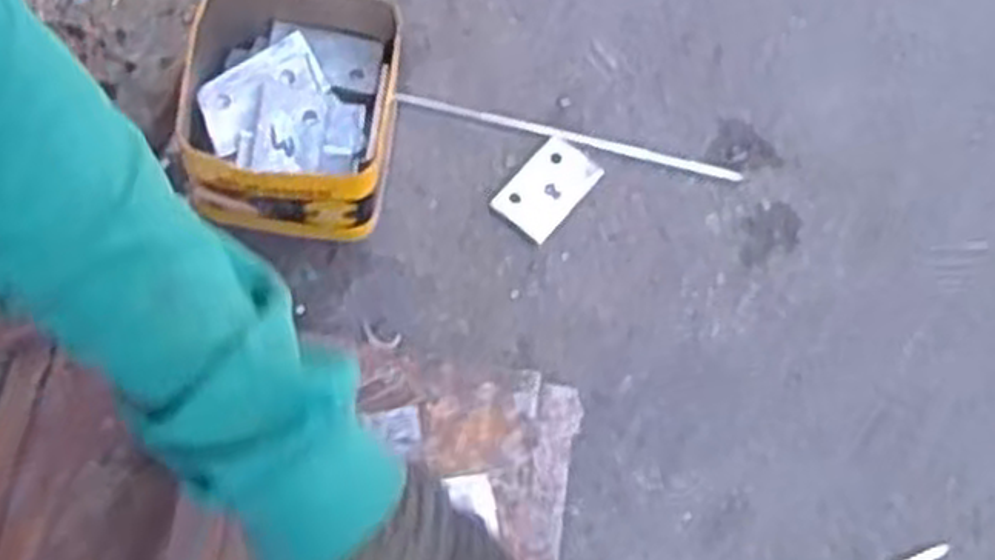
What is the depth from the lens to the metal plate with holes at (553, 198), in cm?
70.8
